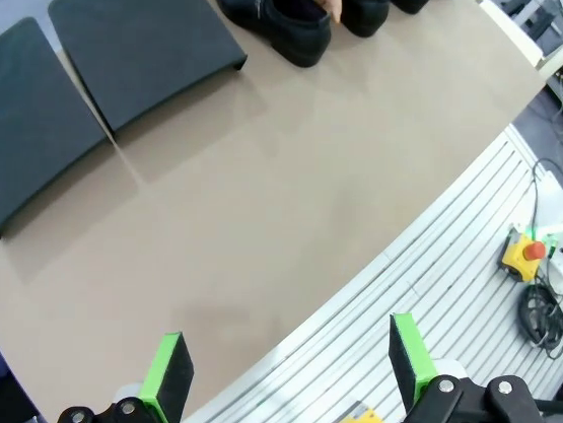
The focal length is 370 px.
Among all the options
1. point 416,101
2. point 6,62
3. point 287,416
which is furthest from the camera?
point 416,101

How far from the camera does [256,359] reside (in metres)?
0.45

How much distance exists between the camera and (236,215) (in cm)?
49.8

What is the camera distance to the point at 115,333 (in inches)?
16.87

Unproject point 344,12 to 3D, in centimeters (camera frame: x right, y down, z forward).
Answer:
(11.2, -35.8, 59.1)

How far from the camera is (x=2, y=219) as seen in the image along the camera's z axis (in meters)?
0.38

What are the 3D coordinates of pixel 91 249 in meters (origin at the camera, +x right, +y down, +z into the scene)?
(-0.257, 0.049, 0.452)

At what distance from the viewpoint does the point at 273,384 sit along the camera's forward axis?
0.57 meters

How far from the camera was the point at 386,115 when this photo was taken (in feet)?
1.92

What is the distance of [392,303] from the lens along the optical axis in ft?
2.11

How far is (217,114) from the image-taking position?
533 mm

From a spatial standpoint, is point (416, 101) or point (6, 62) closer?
point (6, 62)

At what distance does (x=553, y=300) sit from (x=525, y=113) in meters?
1.66

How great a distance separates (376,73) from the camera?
1.984 feet

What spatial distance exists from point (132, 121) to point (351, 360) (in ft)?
1.71

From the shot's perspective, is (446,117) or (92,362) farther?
(446,117)

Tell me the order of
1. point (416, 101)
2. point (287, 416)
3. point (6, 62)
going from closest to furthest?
point (6, 62) < point (287, 416) < point (416, 101)

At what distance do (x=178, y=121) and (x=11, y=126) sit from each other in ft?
0.80

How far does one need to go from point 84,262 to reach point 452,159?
0.60 m

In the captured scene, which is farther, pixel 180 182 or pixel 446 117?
pixel 446 117

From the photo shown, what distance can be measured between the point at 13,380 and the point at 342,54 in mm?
1072

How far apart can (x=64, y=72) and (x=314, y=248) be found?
1.393 feet

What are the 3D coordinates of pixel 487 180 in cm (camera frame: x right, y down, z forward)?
(47.1, -7.6, 75.4)
